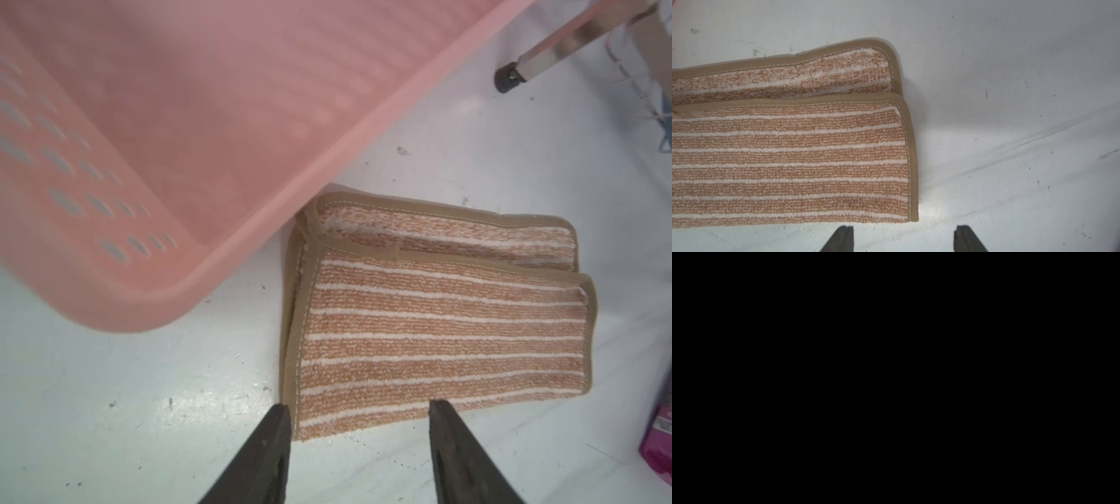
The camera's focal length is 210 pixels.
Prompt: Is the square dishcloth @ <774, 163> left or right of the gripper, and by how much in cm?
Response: left by 11.5

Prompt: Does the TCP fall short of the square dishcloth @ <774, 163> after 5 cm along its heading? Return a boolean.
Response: True

